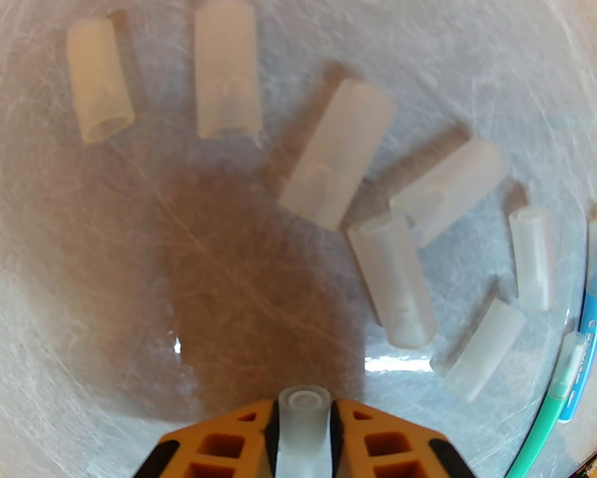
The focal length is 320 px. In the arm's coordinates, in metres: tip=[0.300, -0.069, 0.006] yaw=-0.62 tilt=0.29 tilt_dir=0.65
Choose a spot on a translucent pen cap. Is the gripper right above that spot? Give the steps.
Translucent pen cap: pixel (529, 223)
Going straight down, the gripper lands at: (280, 395)
Error right in the image ≈ 0.082 m
Error up in the image ≈ 0.057 m
Image right, in the arm's axes = (cos(yaw), sin(yaw)) = (cos(-0.62), sin(-0.62)) = (0.814, -0.581)
Image up, in the arm's axes = (-sin(yaw), cos(yaw)) = (0.581, 0.814)
Move = error right × image right + error up × image up = 0.082 × (0.814, -0.581) + 0.057 × (0.581, 0.814) = (0.100, -0.001) m
New position = tip + move = (0.300, -0.069) + (0.100, -0.001) = (0.400, -0.070) m
Distance to move = √(0.100² + (-0.001)²) = 0.100 m
Lined up (within 0.02 m)? 0.100 ≥ 0.02, so no
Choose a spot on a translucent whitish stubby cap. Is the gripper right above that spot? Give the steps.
Translucent whitish stubby cap: pixel (330, 170)
Going straight down, the gripper lands at: (280, 395)
Error right in the image ≈ 0.011 m
Error up in the image ≈ 0.068 m
Image right, in the arm's axes = (cos(yaw), sin(yaw)) = (cos(-0.62), sin(-0.62)) = (0.814, -0.581)
Image up, in the arm's axes = (-sin(yaw), cos(yaw)) = (0.581, 0.814)
Move = error right × image right + error up × image up = 0.011 × (0.814, -0.581) + 0.068 × (0.581, 0.814) = (0.048, 0.049) m
New position = tip + move = (0.300, -0.069) + (0.048, 0.049) = (0.348, -0.020) m
Distance to move = √(0.048² + 0.049²) = 0.069 m
Lined up (within 0.02 m)? 0.069 ≥ 0.02, so no
